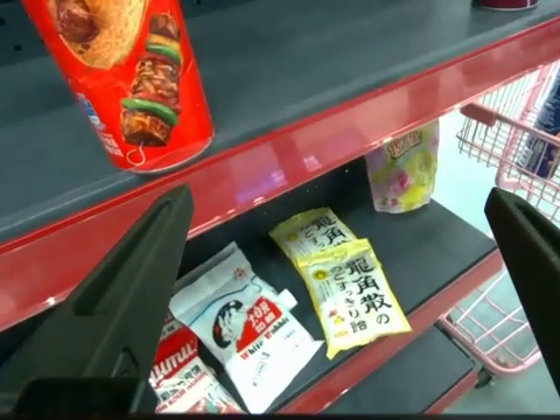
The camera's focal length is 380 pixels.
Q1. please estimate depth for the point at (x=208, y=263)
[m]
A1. 0.682

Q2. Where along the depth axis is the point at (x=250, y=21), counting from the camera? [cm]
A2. 45.0

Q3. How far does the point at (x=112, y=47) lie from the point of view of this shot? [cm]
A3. 18.7

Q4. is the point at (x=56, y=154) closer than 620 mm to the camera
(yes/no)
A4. Yes.

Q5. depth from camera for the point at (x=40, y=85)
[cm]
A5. 37.2

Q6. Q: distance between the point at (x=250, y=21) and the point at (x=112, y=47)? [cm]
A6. 30.1

